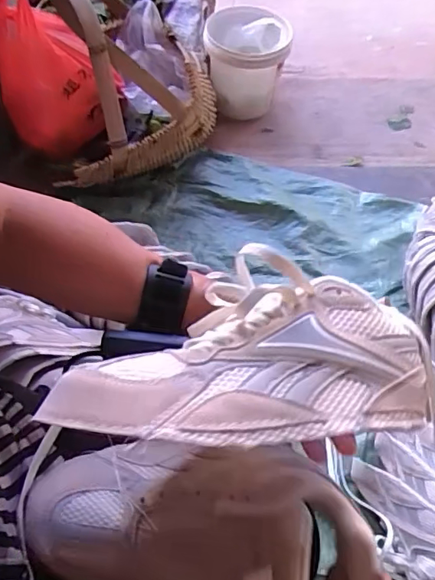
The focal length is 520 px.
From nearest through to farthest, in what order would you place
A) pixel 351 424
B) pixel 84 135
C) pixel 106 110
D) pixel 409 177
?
pixel 351 424, pixel 106 110, pixel 84 135, pixel 409 177

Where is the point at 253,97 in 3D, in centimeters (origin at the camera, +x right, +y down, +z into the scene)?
(8.9, -46.8, 126.8)

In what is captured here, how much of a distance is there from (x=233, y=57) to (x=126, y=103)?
0.273 meters

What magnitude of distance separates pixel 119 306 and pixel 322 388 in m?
0.193

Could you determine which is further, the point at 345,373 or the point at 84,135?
the point at 84,135

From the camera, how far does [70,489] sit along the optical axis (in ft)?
1.219

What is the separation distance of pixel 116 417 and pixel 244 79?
113.0 cm

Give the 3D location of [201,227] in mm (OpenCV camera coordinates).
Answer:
(-35, -134, 1108)

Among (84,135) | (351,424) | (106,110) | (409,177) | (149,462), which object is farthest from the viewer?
(409,177)

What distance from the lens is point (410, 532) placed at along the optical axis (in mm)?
682

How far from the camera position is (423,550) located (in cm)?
66.2

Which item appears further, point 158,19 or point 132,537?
point 158,19

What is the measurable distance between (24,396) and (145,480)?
152 millimetres

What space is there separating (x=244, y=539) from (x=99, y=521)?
0.108 m

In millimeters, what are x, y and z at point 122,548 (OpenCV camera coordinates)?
(-63, 174, 341)

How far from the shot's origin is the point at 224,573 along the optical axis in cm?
30.7

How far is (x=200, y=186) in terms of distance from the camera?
1.157 metres

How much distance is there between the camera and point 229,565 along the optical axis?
0.307m

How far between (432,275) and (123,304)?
2.145 feet

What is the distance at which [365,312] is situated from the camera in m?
0.312

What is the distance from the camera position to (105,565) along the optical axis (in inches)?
13.65

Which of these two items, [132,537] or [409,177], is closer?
[132,537]

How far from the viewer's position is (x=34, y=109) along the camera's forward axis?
42.79 inches
